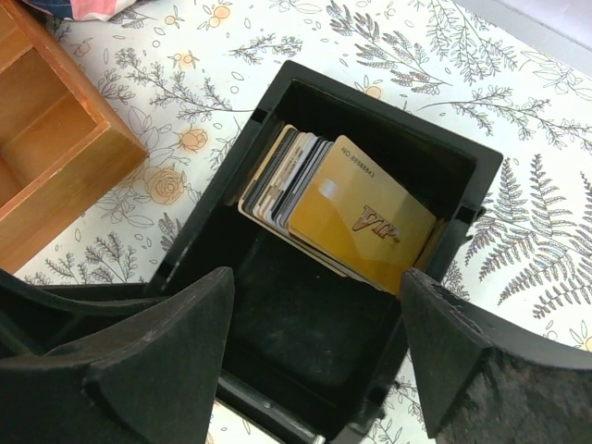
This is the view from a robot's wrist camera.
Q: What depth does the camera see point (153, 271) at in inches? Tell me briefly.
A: In camera coordinates, point (153, 271) has a depth of 11.0 in.
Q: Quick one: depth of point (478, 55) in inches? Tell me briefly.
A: The depth of point (478, 55) is 10.9 in.
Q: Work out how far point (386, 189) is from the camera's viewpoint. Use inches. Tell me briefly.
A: From where the picture was taken, point (386, 189) is about 8.5 in away.
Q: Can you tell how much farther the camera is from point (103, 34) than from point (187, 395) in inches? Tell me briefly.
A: The front-to-back separation from point (187, 395) back to point (103, 34) is 9.2 in.
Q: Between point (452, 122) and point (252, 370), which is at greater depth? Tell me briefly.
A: From the camera's viewpoint, the farther of point (452, 122) and point (252, 370) is point (452, 122).
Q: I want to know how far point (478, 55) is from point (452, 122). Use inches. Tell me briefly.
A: The actual distance between point (478, 55) and point (452, 122) is close to 2.1 in.
